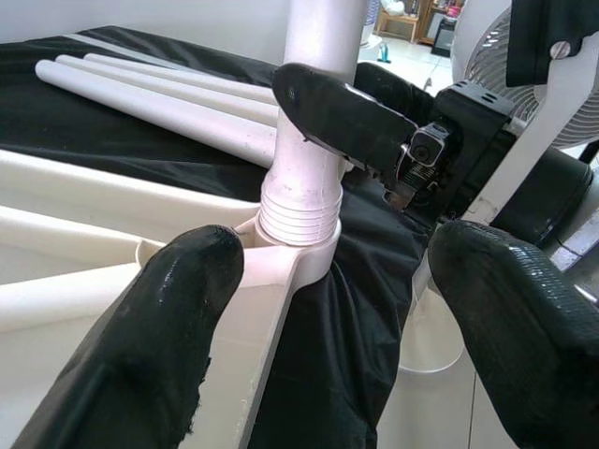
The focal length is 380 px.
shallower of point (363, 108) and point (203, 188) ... Point (363, 108).
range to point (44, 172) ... 10.9 in.
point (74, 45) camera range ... 24.7 in.
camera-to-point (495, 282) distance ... 2.9 in.
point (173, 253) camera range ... 3.0 in.
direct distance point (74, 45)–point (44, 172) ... 18.8 in.
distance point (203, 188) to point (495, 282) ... 11.2 in.
